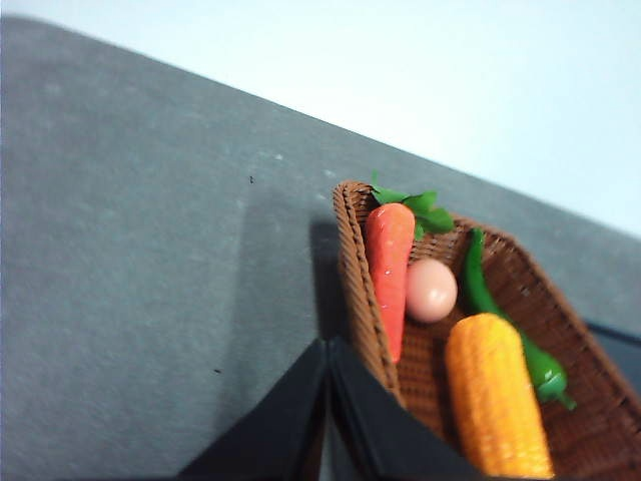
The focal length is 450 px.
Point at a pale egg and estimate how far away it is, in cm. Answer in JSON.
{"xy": [431, 291], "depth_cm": 33.7}
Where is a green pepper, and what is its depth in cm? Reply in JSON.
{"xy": [543, 369], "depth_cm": 30.9}
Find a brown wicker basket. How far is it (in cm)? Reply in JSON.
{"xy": [353, 263], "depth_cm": 29.1}
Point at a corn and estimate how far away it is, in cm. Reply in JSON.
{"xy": [498, 398], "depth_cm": 25.4}
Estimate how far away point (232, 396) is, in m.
0.26
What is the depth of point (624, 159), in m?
0.79
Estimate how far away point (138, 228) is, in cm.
34.0
